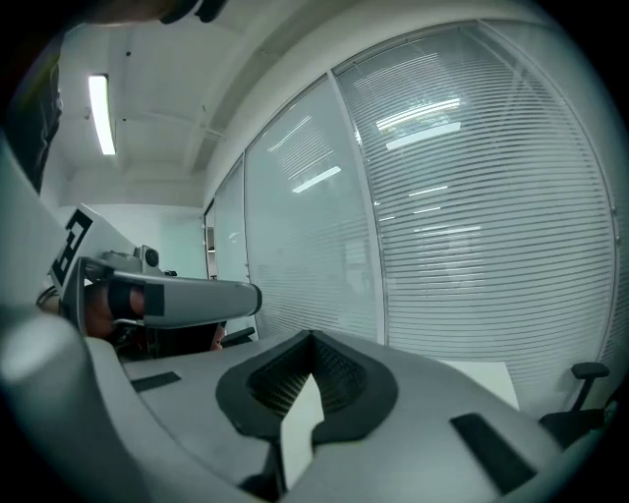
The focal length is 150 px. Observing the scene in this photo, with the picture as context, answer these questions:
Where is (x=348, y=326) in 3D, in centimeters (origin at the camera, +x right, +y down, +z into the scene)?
(14.7, 33.5, 62.2)

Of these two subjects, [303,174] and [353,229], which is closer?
[353,229]

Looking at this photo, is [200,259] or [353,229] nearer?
[353,229]

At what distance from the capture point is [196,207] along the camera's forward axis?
242.7 cm

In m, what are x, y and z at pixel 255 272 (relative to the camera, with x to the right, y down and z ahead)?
(-0.485, 0.162, 1.133)

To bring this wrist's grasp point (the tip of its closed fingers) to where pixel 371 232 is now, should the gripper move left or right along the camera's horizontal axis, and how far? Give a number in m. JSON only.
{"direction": "right", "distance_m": 0.217}

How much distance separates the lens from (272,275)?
0.98 m

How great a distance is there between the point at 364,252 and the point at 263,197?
840mm

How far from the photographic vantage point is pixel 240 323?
1.41 metres

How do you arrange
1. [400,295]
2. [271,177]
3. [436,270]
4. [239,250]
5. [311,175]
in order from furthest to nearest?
[239,250], [271,177], [311,175], [400,295], [436,270]

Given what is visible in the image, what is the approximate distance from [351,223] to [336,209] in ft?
0.33

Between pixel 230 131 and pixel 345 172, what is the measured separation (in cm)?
222.4

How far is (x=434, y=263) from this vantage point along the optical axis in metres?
0.41

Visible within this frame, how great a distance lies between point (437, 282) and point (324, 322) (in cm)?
53.2

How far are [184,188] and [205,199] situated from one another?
0.68 m

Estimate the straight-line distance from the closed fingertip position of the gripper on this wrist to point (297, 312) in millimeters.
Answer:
793

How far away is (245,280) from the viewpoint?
4.125 ft

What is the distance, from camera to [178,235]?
84.77 inches

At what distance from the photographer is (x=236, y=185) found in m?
1.40

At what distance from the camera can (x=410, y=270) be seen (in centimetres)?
46.7

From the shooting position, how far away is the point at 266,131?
103.4 cm

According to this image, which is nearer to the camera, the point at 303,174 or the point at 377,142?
the point at 377,142

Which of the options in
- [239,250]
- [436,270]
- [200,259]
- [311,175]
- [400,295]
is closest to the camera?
[436,270]

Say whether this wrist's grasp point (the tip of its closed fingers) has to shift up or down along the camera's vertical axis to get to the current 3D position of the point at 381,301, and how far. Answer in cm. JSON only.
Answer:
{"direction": "down", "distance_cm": 12.9}

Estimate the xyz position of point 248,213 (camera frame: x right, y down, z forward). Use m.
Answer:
(-0.583, -0.335, 1.196)

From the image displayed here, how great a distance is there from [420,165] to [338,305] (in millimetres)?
654

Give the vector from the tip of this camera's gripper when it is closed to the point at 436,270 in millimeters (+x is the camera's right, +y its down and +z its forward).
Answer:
(406, 7, 303)
